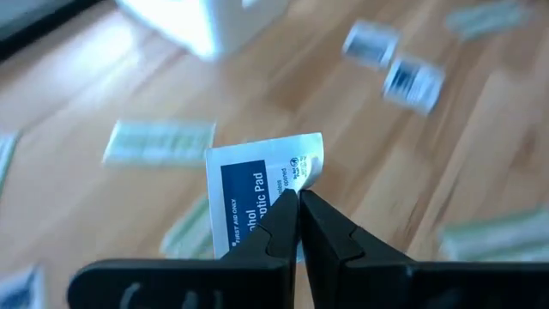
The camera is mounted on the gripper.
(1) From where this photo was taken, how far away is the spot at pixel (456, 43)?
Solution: Somewhere near 300 mm.
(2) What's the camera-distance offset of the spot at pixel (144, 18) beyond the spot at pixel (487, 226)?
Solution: Roughly 103 mm.
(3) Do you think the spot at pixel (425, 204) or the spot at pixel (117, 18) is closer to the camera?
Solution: Pretty sure it's the spot at pixel (425, 204).
